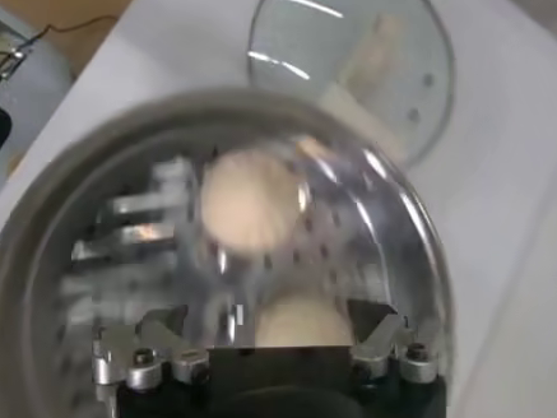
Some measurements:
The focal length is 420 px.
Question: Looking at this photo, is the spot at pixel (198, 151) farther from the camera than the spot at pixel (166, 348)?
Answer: Yep

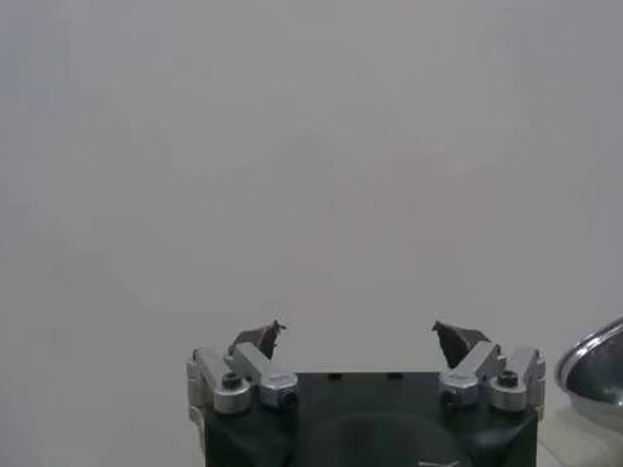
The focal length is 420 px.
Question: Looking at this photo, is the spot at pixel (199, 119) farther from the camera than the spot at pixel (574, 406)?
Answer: Yep

